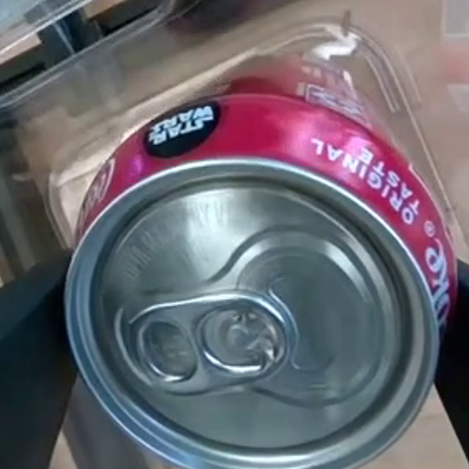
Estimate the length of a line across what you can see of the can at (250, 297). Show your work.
True size ≈ 5.9 cm
Opposite edges: (100, 401), (420, 180)
Apparent size = √((420 - 100)² + (401 - 180)²) = 389 px
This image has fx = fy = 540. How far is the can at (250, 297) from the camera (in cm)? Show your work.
Depth = focal length × true size / apparent size = 540 × 5.9 / 389 = 8.2 cm
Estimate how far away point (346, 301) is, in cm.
7.4
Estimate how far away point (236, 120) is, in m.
0.077
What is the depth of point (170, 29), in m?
0.188
